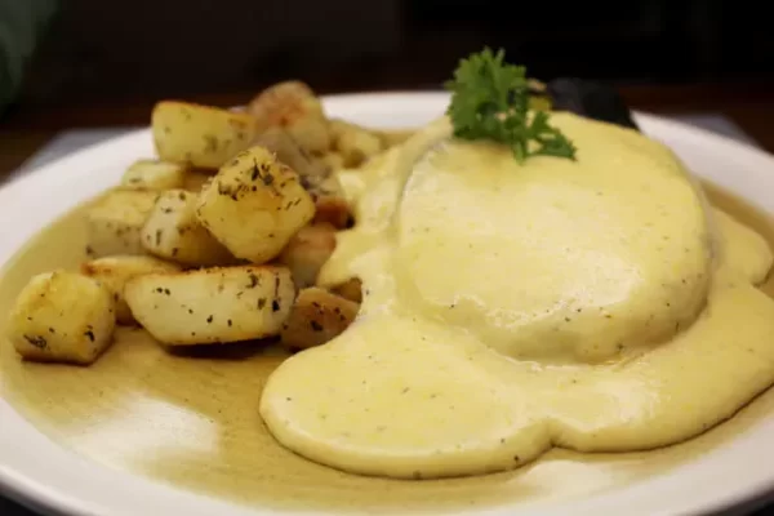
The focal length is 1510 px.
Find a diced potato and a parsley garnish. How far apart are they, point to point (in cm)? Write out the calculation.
Diced potato: at (212, 303), depth ≈ 37.0 cm
Parsley garnish: at (501, 109), depth ≈ 42.2 cm
Difference across the image ≈ 9.2 cm
Depth difference = 42.2 − 37.0 = 5.2 cm
Straight-line distance = √(difference across the image² + depth difference²) = √(9.2² + 5.2²) = 10.6 cm
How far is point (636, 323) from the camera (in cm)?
36.0
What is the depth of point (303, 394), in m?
0.35
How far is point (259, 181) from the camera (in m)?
0.38
